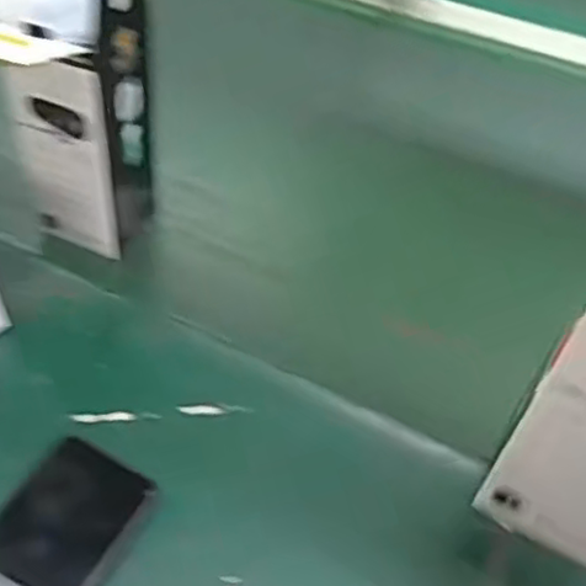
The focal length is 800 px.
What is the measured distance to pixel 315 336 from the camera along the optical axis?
24.98 inches

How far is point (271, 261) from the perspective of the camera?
689mm

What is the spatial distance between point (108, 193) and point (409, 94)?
1.274ft

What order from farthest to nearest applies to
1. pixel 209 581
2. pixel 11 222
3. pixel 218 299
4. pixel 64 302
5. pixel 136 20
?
pixel 11 222 > pixel 218 299 > pixel 64 302 > pixel 136 20 > pixel 209 581

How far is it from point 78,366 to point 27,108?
0.191m

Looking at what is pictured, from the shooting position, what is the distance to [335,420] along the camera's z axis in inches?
21.30

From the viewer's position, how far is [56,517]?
0.482m

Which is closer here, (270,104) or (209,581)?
(209,581)

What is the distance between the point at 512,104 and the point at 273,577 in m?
0.537

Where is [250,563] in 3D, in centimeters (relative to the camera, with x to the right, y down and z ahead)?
(-2.6, 16.3, 48.1)

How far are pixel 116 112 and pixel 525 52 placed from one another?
1.575ft

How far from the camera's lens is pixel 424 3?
90.0 cm

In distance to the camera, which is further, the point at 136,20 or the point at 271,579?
the point at 136,20

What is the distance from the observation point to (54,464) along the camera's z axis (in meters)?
0.502

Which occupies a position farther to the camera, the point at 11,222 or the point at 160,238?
the point at 11,222

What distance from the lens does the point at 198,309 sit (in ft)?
2.107

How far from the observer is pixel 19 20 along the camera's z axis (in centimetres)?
51.5

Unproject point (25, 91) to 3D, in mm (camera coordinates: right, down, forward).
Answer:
(-190, -143, 549)

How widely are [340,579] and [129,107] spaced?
352mm

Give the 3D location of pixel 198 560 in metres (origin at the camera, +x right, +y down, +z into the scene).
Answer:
(-0.057, 0.161, 0.479)

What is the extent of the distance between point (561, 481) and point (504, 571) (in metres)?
0.115

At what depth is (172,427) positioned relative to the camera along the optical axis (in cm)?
53.7

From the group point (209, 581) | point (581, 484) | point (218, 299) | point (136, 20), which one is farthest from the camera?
point (218, 299)
